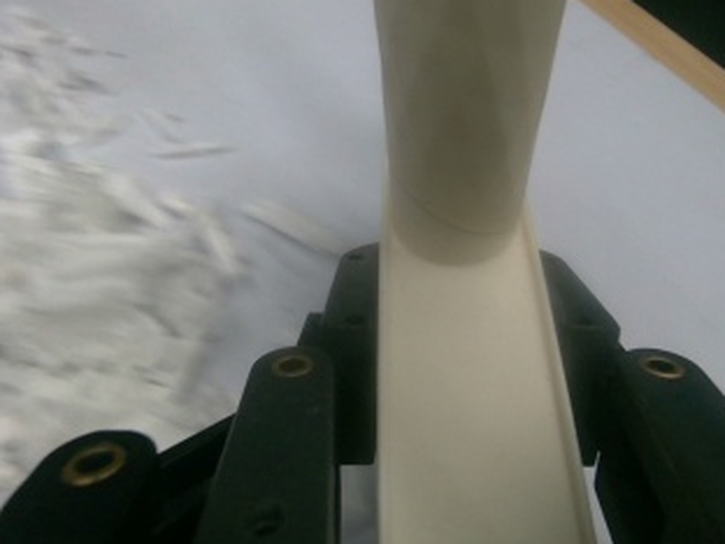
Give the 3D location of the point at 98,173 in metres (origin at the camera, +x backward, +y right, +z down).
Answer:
(-0.170, -0.085, -0.032)

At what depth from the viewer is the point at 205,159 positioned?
184 millimetres

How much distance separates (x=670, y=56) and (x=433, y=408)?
373 mm

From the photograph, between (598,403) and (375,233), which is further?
(375,233)

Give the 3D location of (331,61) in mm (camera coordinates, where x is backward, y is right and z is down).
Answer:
(-228, -14, -95)

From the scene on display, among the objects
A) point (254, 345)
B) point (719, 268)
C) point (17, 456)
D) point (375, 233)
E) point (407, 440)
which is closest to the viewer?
point (407, 440)

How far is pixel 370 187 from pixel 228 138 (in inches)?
2.18

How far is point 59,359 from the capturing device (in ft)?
0.447

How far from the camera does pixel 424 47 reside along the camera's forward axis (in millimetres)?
71

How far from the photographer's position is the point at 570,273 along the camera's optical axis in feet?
0.305

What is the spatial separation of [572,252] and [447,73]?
143 mm

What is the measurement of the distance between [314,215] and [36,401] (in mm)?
96

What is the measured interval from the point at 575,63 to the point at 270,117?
0.581 feet

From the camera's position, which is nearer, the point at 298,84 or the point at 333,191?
the point at 333,191

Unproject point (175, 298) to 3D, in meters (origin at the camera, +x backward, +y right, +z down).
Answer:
(-0.152, -0.054, 0.008)

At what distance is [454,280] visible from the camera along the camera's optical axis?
0.088m

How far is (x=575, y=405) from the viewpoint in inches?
3.01

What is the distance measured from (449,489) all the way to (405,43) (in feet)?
0.205

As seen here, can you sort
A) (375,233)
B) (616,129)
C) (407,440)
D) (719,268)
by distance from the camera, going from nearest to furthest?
(407,440)
(375,233)
(719,268)
(616,129)

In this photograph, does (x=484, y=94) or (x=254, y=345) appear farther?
(x=254, y=345)

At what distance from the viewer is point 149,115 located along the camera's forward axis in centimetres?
19.1

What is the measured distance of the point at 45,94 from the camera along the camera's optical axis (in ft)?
0.601

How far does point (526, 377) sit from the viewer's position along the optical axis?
7.5 centimetres
